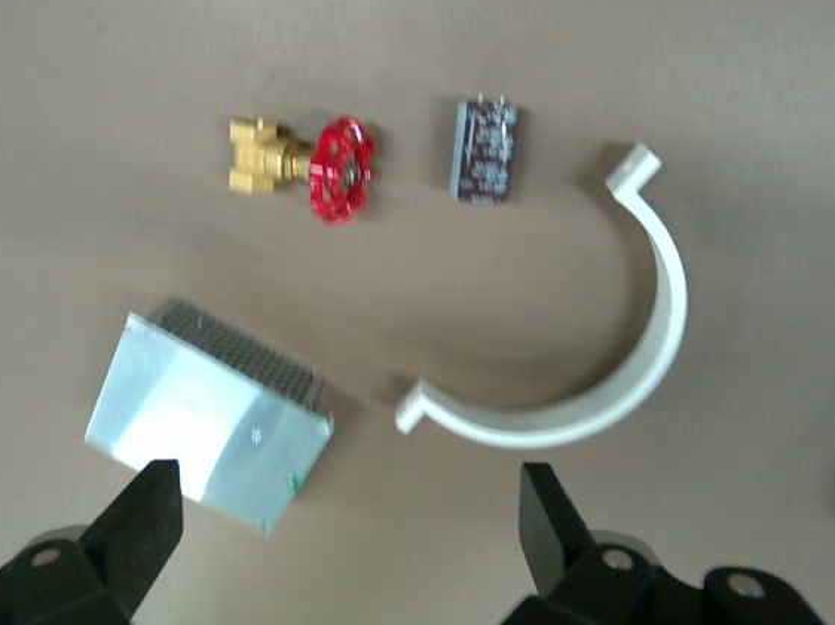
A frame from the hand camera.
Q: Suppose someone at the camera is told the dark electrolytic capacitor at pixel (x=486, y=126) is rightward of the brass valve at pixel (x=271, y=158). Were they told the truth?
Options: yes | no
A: yes
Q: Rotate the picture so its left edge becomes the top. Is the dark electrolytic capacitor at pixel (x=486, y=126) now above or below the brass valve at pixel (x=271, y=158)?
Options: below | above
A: below
